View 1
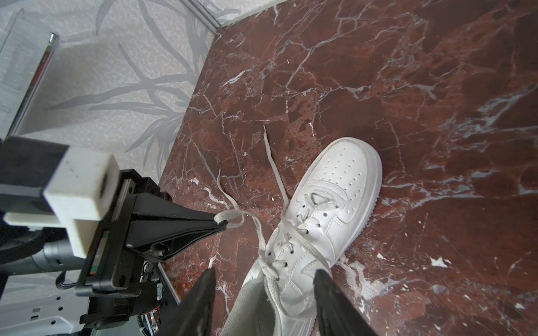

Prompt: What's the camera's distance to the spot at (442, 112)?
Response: 0.217 m

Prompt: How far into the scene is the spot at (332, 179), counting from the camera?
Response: 0.215 m

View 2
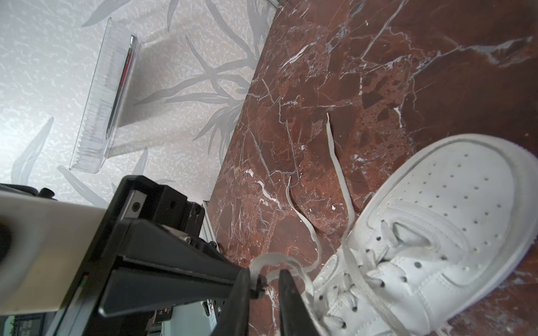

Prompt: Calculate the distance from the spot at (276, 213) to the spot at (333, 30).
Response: 0.341 m

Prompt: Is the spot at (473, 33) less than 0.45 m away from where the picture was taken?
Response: yes

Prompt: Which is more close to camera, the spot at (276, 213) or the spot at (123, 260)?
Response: the spot at (123, 260)

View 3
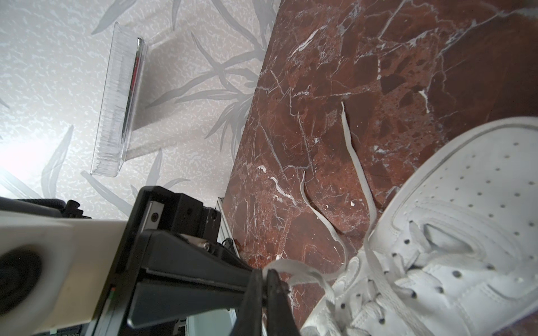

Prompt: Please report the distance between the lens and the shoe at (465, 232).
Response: 0.109 m

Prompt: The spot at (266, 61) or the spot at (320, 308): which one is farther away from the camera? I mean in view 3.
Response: the spot at (266, 61)

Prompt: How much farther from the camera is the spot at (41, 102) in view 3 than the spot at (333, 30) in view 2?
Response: 0.145 m

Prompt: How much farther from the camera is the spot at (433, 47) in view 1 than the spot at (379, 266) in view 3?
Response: 0.102 m

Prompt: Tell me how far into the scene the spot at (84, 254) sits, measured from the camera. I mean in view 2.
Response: 0.113 m

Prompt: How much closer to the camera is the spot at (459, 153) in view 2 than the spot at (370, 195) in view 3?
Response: 0.096 m

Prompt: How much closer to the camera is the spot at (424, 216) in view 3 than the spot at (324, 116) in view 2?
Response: 0.193 m

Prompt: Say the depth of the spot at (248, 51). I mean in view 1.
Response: 0.506 m

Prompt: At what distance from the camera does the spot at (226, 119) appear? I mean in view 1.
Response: 0.492 m

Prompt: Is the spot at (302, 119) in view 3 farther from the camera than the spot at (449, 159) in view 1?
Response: yes

